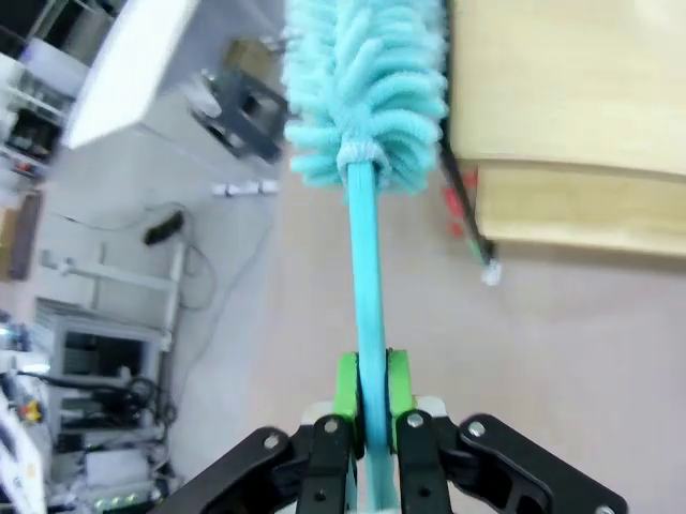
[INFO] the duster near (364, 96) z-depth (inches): 5.5
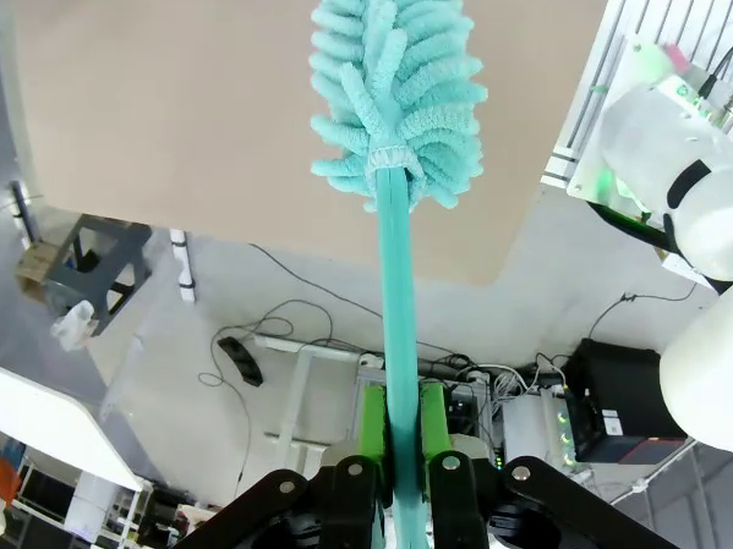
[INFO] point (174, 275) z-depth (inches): 70.3
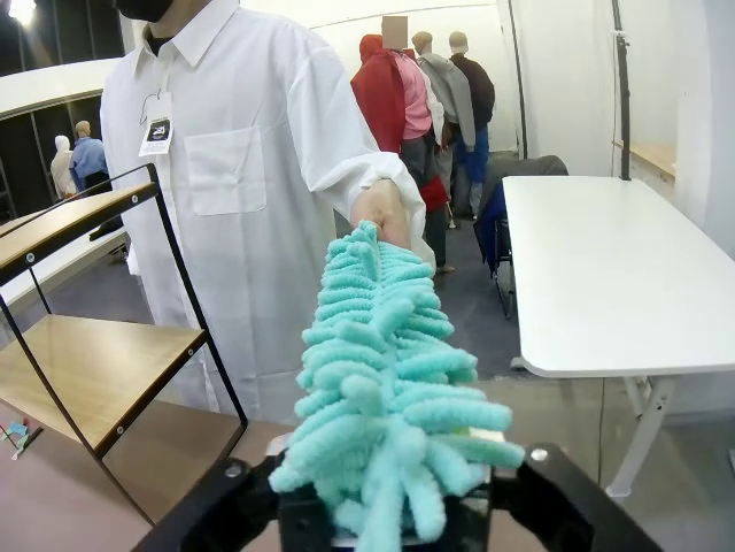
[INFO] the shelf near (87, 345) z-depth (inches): 18.3
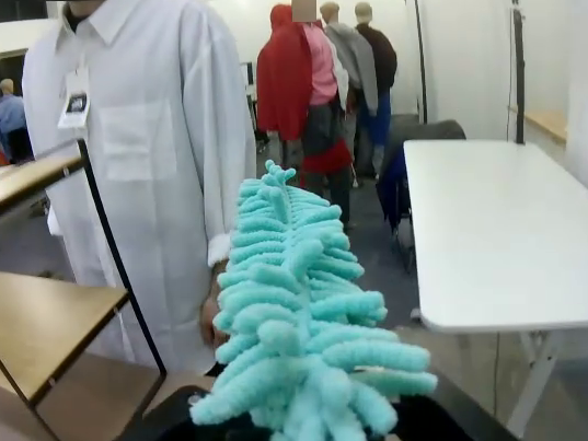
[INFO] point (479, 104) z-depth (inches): 123.8
